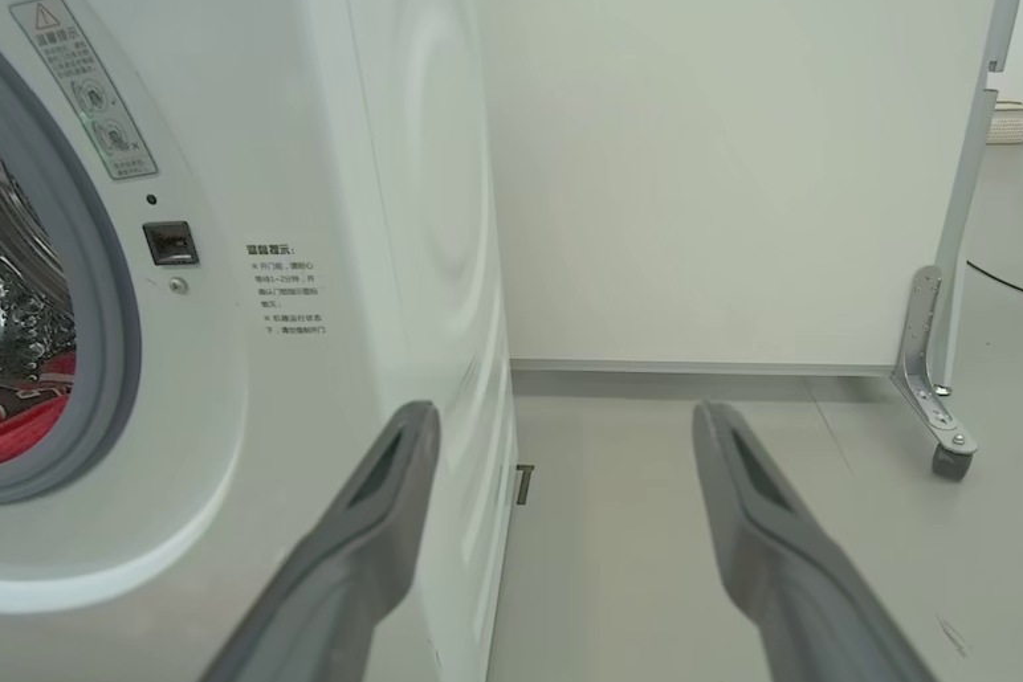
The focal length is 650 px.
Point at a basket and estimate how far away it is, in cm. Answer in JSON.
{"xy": [1014, 113], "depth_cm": 257.4}
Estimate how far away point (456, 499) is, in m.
0.488
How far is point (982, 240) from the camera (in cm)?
165.5
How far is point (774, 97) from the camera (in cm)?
81.6
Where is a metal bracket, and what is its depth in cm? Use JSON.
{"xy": [956, 440], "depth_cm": 84.7}
